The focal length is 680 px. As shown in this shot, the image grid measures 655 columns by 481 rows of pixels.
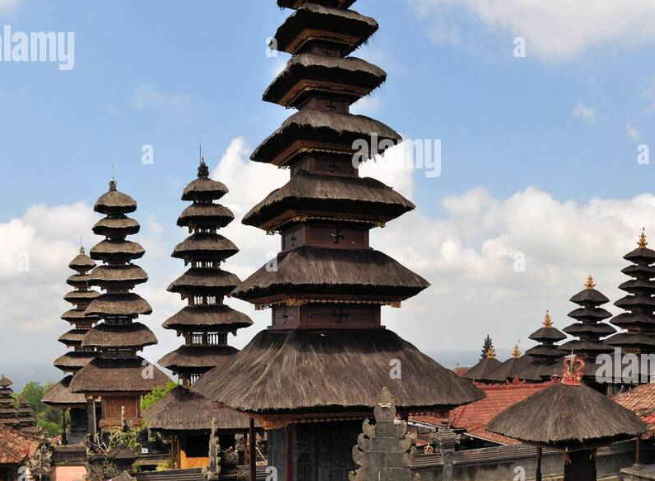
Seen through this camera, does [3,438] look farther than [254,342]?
Yes

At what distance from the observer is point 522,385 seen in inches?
1483

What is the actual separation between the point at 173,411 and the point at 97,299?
12.3 m

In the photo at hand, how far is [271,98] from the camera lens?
85.4 ft

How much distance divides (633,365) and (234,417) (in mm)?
28776

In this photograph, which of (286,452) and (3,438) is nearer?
(286,452)

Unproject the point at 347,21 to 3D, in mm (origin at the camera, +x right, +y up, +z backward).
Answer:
(690, 7725, -23657)

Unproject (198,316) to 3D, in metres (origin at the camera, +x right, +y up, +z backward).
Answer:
(-6.18, -3.64, -34.35)

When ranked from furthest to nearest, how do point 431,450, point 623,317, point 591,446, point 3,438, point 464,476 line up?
point 623,317 > point 3,438 > point 431,450 > point 464,476 > point 591,446

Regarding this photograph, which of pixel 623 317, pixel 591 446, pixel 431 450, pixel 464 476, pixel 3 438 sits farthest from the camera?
pixel 623 317

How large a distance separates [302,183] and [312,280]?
130 inches

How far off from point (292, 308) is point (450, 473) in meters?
7.57

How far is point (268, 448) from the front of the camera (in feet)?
76.6

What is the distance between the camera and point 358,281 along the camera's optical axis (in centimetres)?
2162

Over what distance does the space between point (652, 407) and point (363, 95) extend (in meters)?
16.2

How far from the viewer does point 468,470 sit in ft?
77.0

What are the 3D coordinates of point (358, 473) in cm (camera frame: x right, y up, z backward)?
(57, -405, -1225)

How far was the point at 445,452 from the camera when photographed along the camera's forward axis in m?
22.9

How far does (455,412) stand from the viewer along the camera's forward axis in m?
35.1

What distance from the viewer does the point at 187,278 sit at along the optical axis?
34794 mm

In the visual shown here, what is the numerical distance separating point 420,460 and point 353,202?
363 inches

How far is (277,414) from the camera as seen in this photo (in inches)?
762

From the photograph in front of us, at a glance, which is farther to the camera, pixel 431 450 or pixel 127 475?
pixel 431 450
